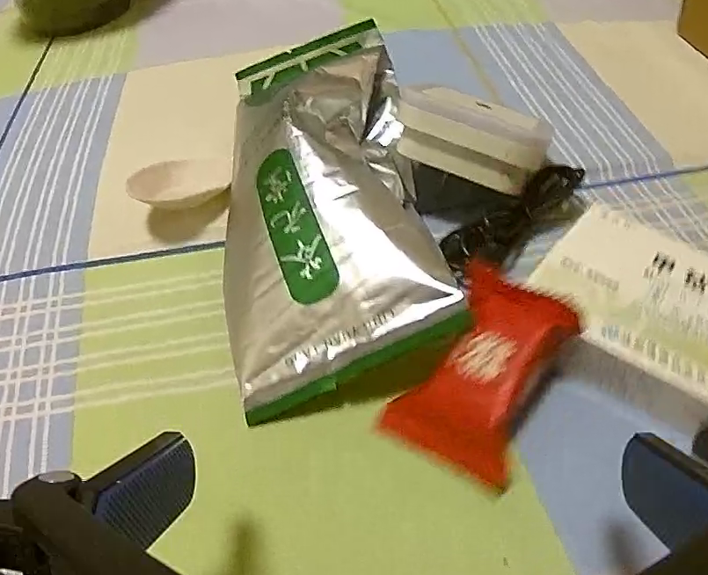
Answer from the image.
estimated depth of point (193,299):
0.254 m
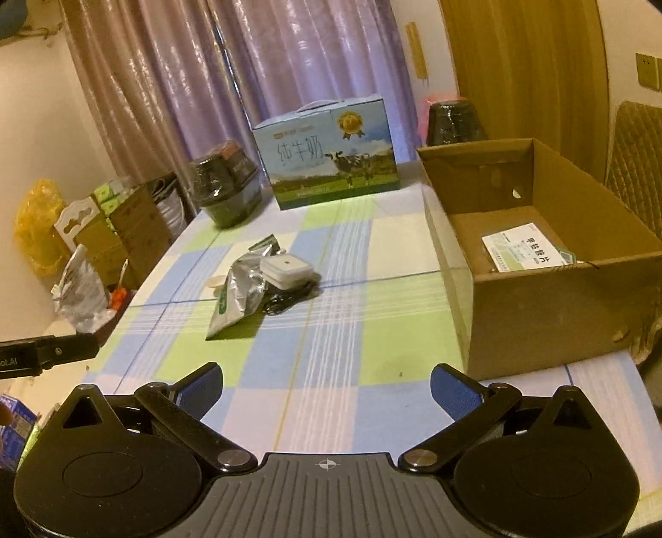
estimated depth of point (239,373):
0.364 m
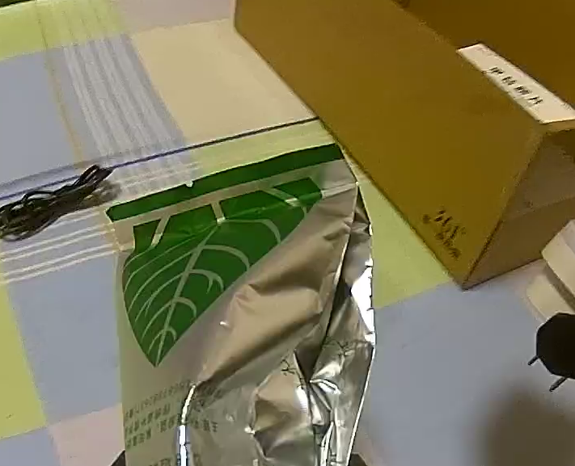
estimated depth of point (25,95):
0.440 m
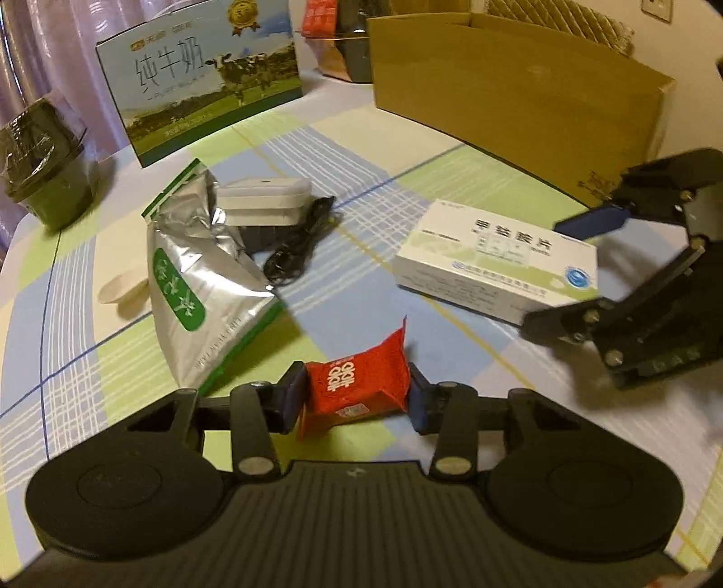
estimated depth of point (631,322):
0.103 m
